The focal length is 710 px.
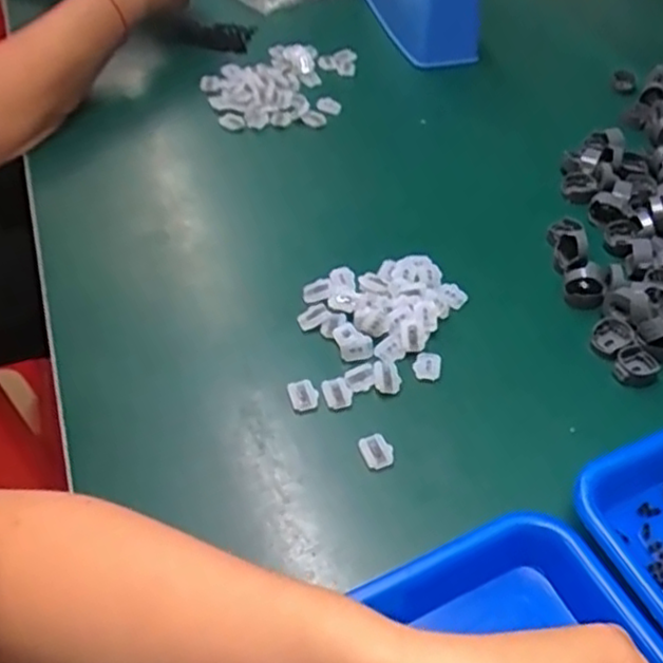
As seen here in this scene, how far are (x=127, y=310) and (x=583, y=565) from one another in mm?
348

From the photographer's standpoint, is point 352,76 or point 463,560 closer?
point 463,560

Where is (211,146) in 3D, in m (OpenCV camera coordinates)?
(-0.106, -0.164, 0.650)

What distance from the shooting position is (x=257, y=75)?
674 mm

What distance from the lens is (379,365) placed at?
45.4cm

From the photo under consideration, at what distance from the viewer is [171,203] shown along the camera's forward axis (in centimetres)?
58.9

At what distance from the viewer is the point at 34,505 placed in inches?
13.15

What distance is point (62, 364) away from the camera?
1.656 ft

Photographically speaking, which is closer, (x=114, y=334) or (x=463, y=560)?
(x=463, y=560)

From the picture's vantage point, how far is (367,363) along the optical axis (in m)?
0.460

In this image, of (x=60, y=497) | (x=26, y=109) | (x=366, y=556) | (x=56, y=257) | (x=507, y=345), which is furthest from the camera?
(x=26, y=109)

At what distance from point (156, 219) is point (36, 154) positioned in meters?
0.139

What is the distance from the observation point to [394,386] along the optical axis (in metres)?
0.449

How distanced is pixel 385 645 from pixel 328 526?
0.465 ft

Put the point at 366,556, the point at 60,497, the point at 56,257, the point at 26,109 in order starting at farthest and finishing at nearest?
the point at 26,109 → the point at 56,257 → the point at 366,556 → the point at 60,497

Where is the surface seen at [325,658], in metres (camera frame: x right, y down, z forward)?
(-0.002, 0.114, 0.245)

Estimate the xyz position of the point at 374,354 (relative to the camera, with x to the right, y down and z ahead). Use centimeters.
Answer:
(2.8, 1.5, 46.6)

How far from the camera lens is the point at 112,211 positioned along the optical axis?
57.5 centimetres

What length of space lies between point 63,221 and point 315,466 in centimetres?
29.5

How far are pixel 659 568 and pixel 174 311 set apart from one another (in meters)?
0.354

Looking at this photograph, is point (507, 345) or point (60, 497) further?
point (507, 345)

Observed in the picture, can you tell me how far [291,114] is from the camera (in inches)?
26.21

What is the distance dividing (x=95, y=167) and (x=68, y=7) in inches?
5.71
